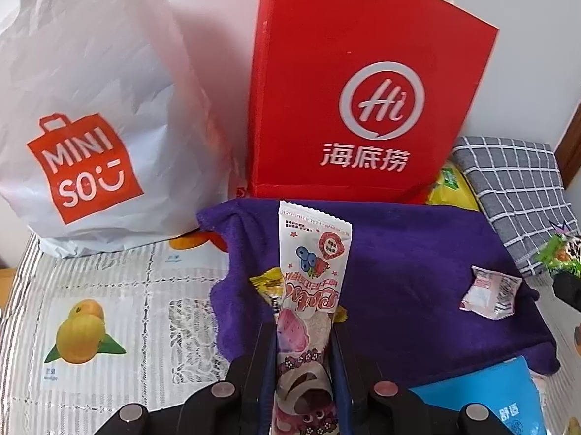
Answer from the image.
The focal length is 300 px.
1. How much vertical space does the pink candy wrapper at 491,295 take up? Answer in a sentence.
In this pose, the height of the pink candy wrapper at 491,295 is 3.3 cm.
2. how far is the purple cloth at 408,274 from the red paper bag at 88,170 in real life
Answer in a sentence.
The actual distance between the red paper bag at 88,170 and the purple cloth at 408,274 is close to 32.9 cm.
